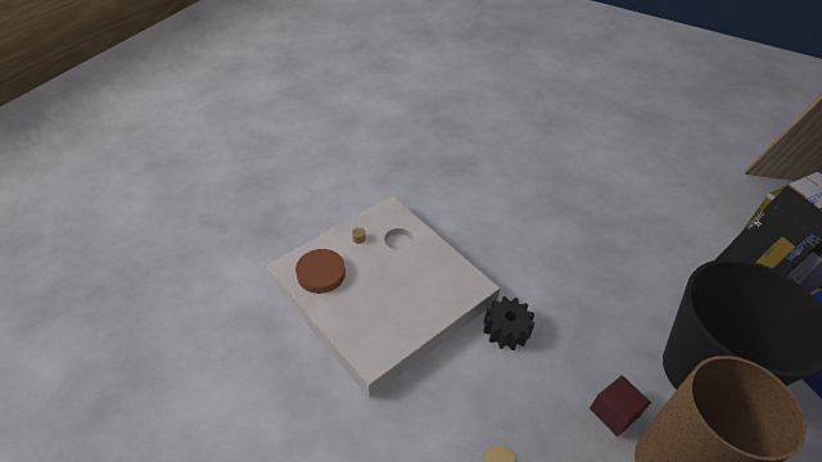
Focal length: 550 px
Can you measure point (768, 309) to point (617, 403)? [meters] about 0.127 m
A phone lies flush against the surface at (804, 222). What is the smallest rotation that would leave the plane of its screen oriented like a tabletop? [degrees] about 66°
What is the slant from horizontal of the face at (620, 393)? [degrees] about 0°
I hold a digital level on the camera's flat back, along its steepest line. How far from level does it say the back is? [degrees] about 43°
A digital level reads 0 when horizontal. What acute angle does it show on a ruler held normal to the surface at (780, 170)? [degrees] about 17°
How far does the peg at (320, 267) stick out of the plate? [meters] about 0.008 m
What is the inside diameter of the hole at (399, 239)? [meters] about 0.024 m
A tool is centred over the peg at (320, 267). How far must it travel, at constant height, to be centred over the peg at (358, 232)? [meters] about 0.045 m
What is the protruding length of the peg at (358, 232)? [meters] about 0.008 m
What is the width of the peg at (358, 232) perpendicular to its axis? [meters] about 0.011 m
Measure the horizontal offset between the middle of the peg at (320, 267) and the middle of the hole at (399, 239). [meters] about 0.070 m
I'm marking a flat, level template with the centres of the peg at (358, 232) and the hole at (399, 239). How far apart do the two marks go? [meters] about 0.032 m
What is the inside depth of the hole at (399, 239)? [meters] about 0.007 m
